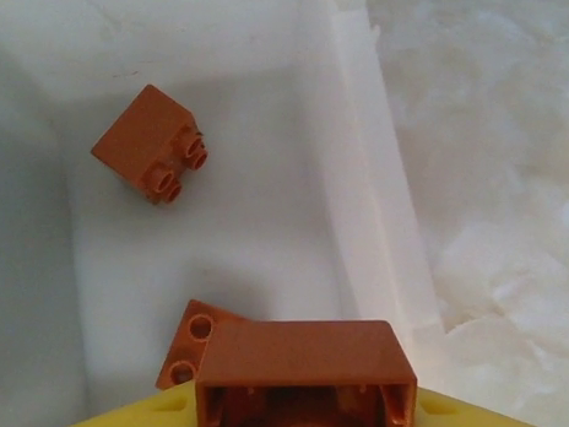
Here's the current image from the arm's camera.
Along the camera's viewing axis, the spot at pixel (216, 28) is 17.2 centimetres out.
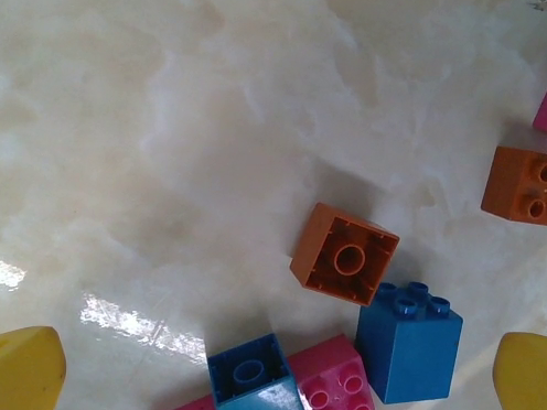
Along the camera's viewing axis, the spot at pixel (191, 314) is 18.6 centimetres out.
